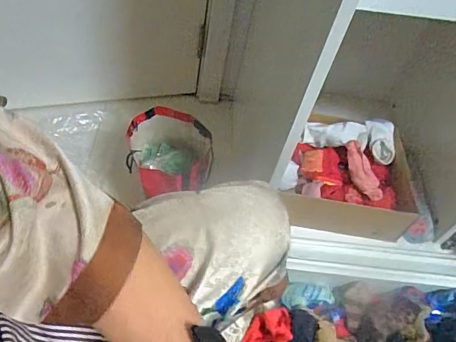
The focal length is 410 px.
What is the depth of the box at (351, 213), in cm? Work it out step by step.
Opposite edges: (290, 223), (409, 167)
Real size ≈ 30.4 cm
Size in pixels = √((409 − 290)² + (223 − 167)²) = 132 px
Distance = focal length × real size / size in pixels = 410 × 30.4 / 132 = 94.4 cm
